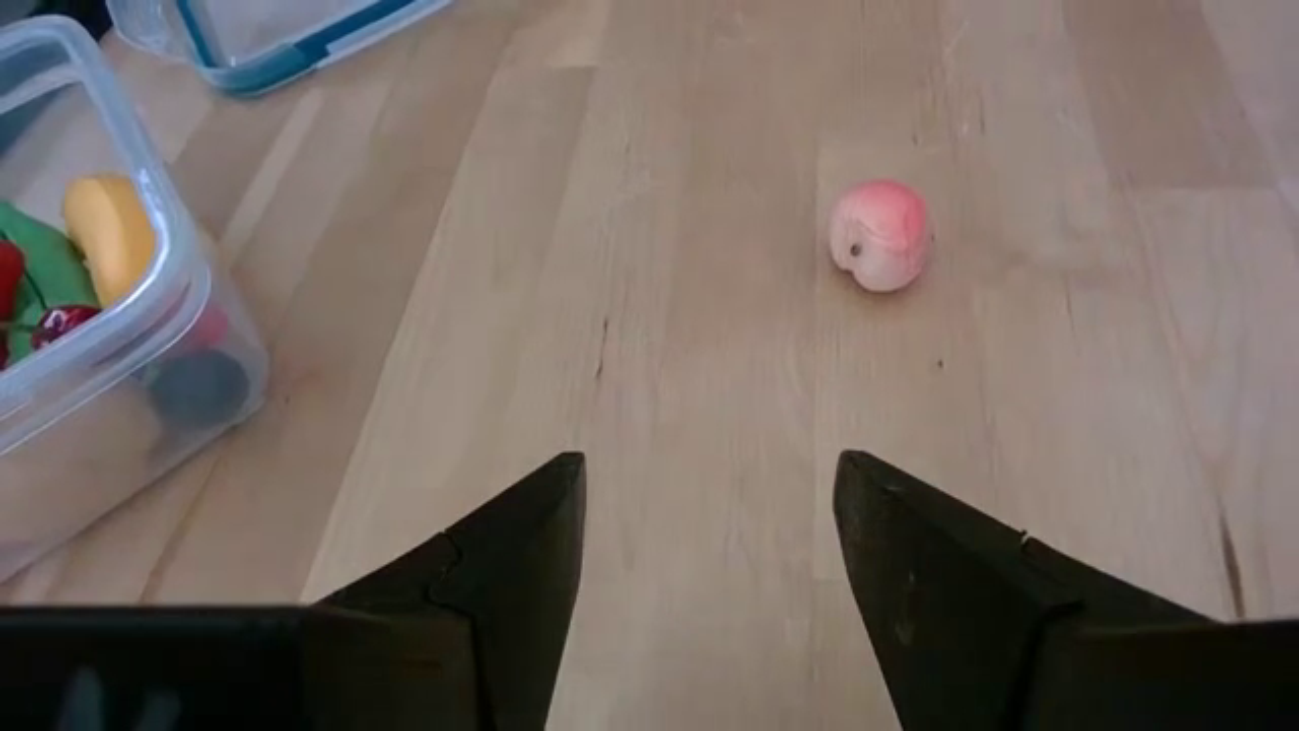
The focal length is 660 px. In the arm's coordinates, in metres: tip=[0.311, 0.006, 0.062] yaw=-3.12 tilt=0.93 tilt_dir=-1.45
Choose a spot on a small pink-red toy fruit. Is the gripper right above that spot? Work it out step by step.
Small pink-red toy fruit: at (877, 220)
Where the gripper would land: (733, 593)
Gap right in the image ~ 0.049 m
Gap up in the image ~ 0.097 m
Image right, in the arm's axes = (cos(yaw), sin(yaw)) = (cos(-3.12), sin(-3.12)) = (-1.000, -0.022)
Image up, in the arm's axes = (-sin(yaw), cos(yaw)) = (0.022, -1.000)
Move = gap right * image right + gap up * image up = 0.049 * (-1.000, -0.022) + 0.097 * (0.022, -1.000) = (-0.047, -0.098) m
New position = tip + move = (0.311, 0.006) + (-0.047, -0.098) = (0.264, -0.092) m
Length of the move = sqrt((-0.047)**2 + (-0.098)**2) = 0.109 m
Lined up (within 0.02 m)? 0.109 >= 0.02, so no
